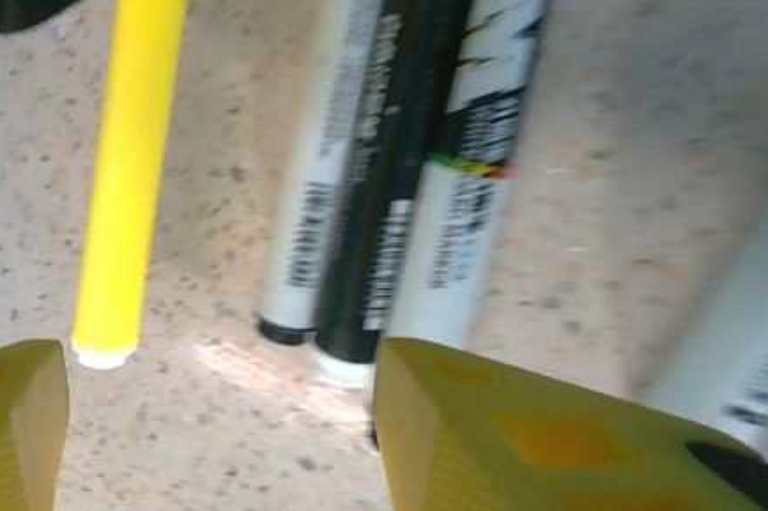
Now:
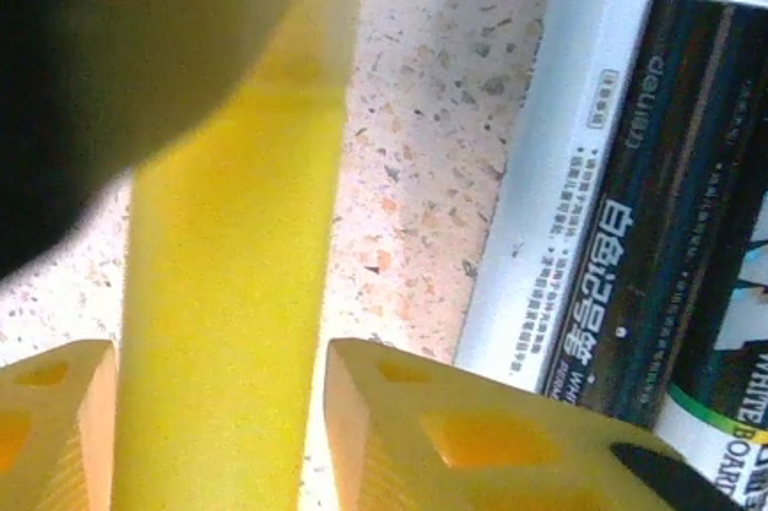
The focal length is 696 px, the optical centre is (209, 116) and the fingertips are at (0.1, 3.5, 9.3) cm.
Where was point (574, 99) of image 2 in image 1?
out of view
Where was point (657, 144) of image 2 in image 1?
out of view
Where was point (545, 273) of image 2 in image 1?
[345, 75]
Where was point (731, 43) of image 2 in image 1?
out of view
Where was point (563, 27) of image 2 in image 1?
out of view
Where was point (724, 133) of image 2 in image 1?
out of view
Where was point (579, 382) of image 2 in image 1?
[370, 154]
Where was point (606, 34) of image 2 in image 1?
out of view
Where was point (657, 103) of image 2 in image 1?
out of view
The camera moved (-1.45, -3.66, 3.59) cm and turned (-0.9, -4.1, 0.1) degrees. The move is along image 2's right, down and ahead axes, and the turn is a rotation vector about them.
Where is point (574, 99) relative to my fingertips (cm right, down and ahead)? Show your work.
Same point in image 1: out of view, so can't triangulate
Estimated depth ≈ 10.7 cm
Right of the camera = (x - centre x) · depth / focal length = (574 - 209) · 10.7 / 696 = 5.6 cm
Down from the camera = (y - centre y) · depth / focal length = (99 - 116) · 10.7 / 696 = -0.3 cm
From the fingertips = (right, down, depth) - fingertips = (5.6, -0.3, 10.7) - (0.1, 3.5, 9.3) = (5.5, -3.8, 1.4) cm
If I closed now, would that point be between the fingertips? no
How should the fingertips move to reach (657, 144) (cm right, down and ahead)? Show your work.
Same point in image 1: out of view, so can't triangulate
Estimated depth ≈ 10.1 cm
Right of the camera = (x - centre x) · depth / focal length = (657 - 209) · 10.1 / 696 = 6.5 cm
Down from the camera = (y - centre y) · depth / focal length = (144 - 116) · 10.1 / 696 = 0.4 cm
From the fingertips = (right, down, depth) - fingertips = (6.5, 0.4, 10.1) - (0.1, 3.5, 9.3) = (6.4, -3.1, 0.8) cm
If I closed now, would that point be between the fingertips? no
